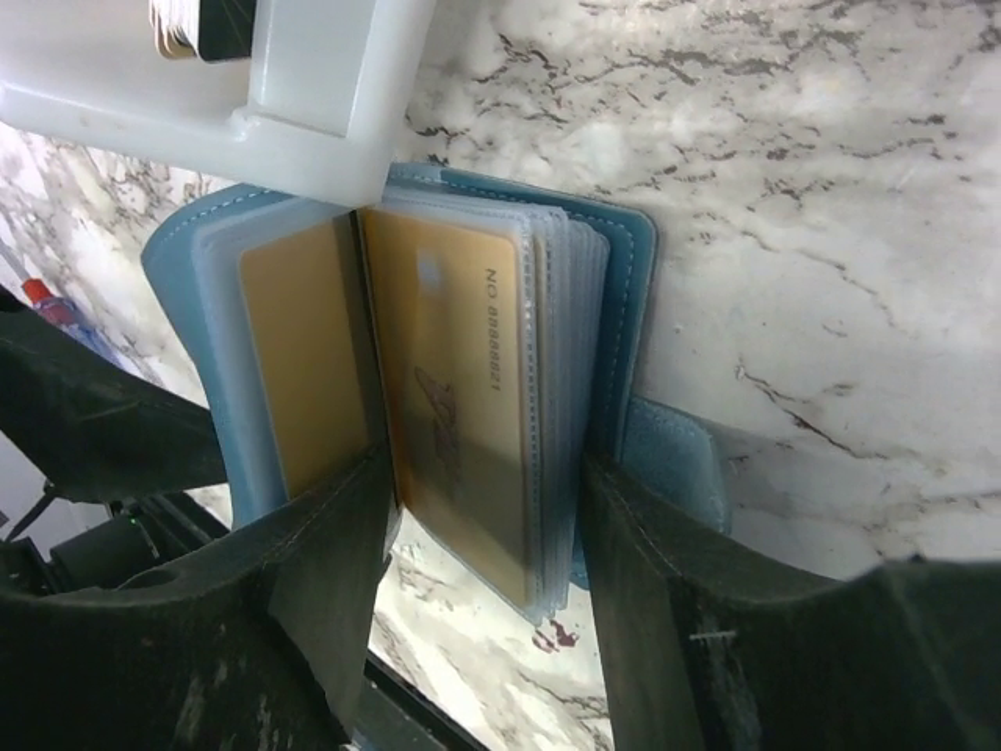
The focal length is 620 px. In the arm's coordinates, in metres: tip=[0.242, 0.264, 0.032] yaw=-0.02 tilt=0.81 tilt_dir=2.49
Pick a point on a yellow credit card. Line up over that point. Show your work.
Yellow credit card: at (443, 280)
Where the gripper would land: (481, 460)
Offset right in the image ≈ 0.003 m
Offset up in the image ≈ 0.048 m
Image right, in the arm's axes = (cos(yaw), sin(yaw)) = (cos(-0.02), sin(-0.02)) = (1.000, -0.020)
Image up, in the arm's axes = (-sin(yaw), cos(yaw)) = (0.020, 1.000)
Move = offset right × image right + offset up × image up = 0.003 × (1.000, -0.020) + 0.048 × (0.020, 1.000) = (0.004, 0.048) m
New position = tip + move = (0.242, 0.264) + (0.004, 0.048) = (0.246, 0.312) m
Length of the move = √(0.004² + 0.048²) = 0.048 m
Lined up already (within 0.02 m)? 0.048 ≥ 0.02, so no
